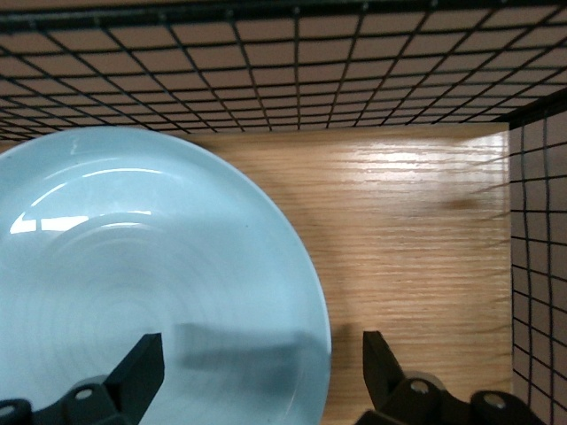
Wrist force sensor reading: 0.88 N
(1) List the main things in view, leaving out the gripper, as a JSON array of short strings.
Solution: ["light blue plate", "wooden surface", "black wire mesh"]
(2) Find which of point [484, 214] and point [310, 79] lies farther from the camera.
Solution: point [484, 214]
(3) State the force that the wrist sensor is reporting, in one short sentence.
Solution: The wrist force sensor reads 0.88 N.
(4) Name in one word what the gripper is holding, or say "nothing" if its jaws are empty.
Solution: Nothing
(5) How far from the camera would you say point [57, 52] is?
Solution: 7.9 cm
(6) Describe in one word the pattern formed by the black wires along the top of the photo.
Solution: Grid
